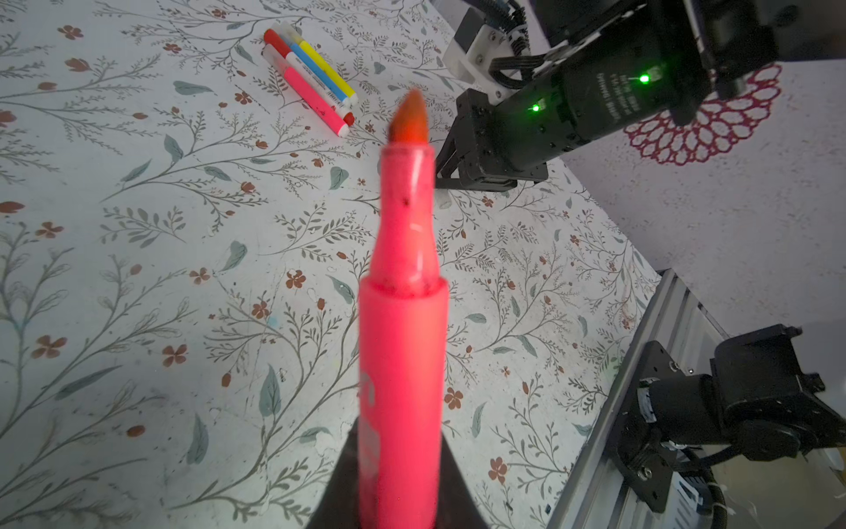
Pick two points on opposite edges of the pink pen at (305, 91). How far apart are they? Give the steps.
Physical size: about 14.0 cm
Edge pixels: (264, 47), (346, 134)
Size in pixels = sqrt((346 - 264)^2 + (134 - 47)^2) = 120 px
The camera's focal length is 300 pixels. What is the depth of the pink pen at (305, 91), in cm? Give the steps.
Depth = focal length * physical size / size in pixels = 300 * 14.0 / 120 = 35.0 cm
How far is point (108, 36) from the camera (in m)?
0.28
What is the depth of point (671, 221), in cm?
51.9
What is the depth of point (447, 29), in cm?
60.6
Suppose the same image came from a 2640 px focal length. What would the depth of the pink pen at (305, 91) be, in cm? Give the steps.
Depth = focal length * physical size / size in pixels = 2640 * 14.0 / 120 = 308.0 cm
